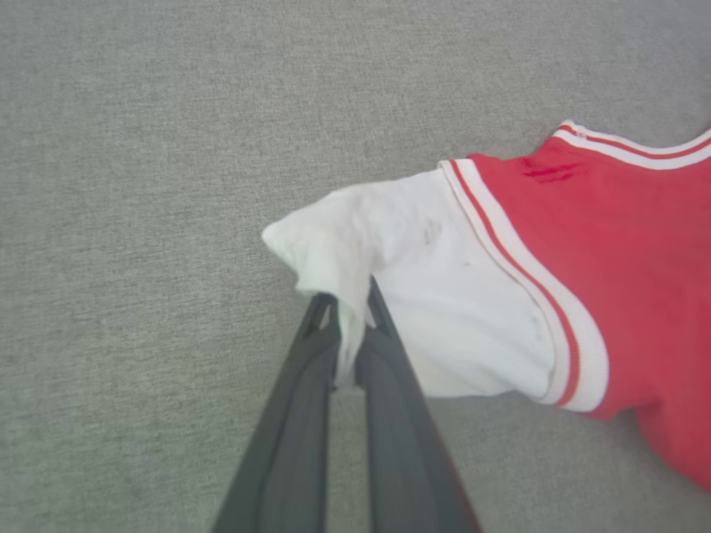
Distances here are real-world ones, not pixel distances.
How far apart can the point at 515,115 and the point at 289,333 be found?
174 mm

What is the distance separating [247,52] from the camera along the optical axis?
19.5 cm

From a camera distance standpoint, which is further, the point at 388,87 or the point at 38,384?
the point at 388,87

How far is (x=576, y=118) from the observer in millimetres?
210

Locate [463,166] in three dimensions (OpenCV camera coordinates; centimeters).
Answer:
(5.4, -5.0, 17.8)

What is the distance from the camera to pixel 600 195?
0.189 m

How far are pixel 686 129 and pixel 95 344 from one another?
13.75 inches

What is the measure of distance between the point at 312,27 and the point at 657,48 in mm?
251

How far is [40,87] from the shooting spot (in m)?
0.174

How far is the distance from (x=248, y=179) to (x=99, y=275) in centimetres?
7.4

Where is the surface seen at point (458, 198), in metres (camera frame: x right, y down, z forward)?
(0.048, -0.032, 0.168)

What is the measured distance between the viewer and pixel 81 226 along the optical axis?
15.4cm

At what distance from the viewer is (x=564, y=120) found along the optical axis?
0.207 meters

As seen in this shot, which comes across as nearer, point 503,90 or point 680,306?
point 680,306

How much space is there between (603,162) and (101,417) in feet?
0.881

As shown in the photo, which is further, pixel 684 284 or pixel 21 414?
pixel 684 284

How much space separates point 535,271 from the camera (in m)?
0.158

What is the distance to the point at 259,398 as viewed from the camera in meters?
0.147

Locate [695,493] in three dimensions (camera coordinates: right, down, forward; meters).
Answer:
(0.166, 0.112, 0.167)

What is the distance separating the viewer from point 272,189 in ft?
0.559

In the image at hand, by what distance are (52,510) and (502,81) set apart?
294 millimetres
